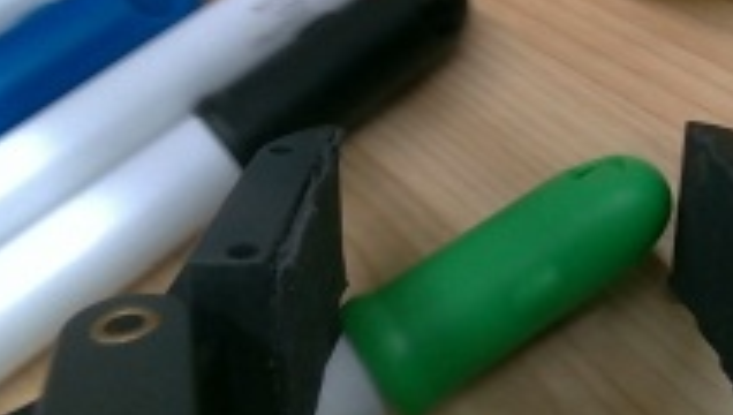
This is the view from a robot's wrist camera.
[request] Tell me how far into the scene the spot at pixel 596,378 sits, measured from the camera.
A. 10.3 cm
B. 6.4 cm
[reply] A
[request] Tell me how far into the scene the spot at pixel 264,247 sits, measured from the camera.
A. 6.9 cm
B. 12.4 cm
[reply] A
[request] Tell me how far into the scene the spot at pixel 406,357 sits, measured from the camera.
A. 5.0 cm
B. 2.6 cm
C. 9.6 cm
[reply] C
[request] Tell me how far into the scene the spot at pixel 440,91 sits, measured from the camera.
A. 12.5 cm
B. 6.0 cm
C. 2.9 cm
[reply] A
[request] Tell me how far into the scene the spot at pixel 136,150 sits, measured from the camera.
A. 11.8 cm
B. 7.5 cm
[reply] A
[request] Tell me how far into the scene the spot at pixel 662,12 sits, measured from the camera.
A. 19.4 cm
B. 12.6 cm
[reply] B
